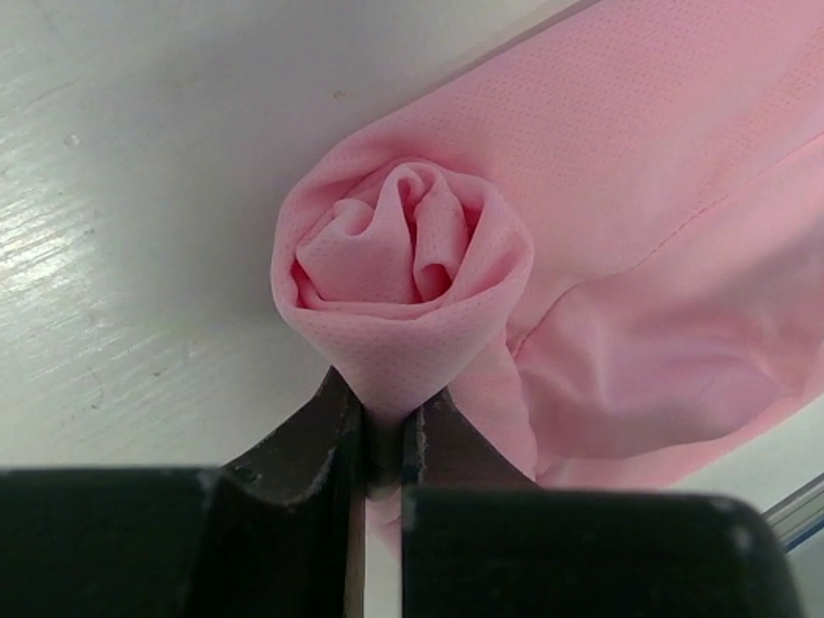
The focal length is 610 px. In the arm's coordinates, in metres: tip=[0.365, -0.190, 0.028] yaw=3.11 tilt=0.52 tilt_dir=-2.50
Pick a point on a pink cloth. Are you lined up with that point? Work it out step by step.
Pink cloth: pixel (621, 234)
Spot straight below the gripper: (379, 338)
Offset right in the picture ≈ 0.070 m
Offset up in the picture ≈ 0.019 m
Picture right, in the arm's axes = (cos(yaw), sin(yaw)) = (cos(3.11), sin(3.11)) = (-1.000, 0.032)
Picture up, in the arm's axes = (-sin(yaw), cos(yaw)) = (-0.032, -1.000)
Move = offset right · picture right + offset up · picture up = 0.070 · (-1.000, 0.032) + 0.019 · (-0.032, -1.000) = (-0.071, -0.017) m
New position = tip + move = (0.365, -0.190) + (-0.071, -0.017) = (0.294, -0.207) m
Length of the move = √((-0.071)² + (-0.017)²) = 0.073 m
Lined up (within 0.02 m)? 0.073 ≥ 0.02, so no
